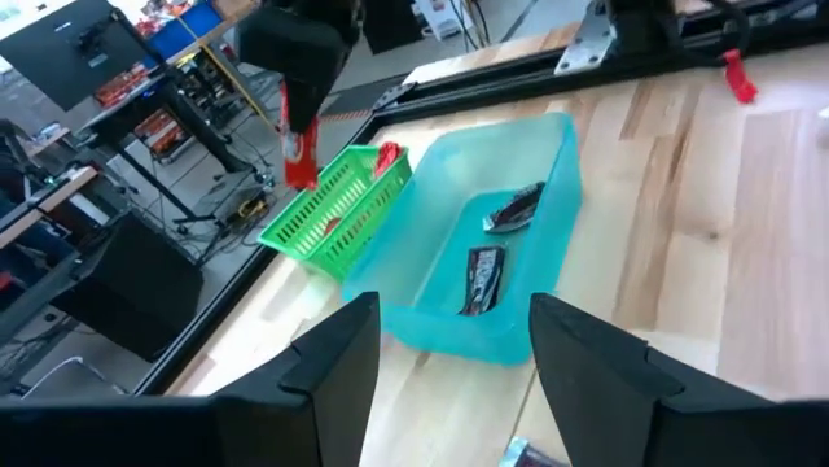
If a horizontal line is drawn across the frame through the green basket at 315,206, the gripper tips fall below it.
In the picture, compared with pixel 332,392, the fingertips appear higher.
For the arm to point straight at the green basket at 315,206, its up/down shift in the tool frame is 73 millimetres down.
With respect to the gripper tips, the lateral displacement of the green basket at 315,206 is 126 millimetres to the left.
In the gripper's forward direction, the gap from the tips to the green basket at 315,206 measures 354 millimetres.
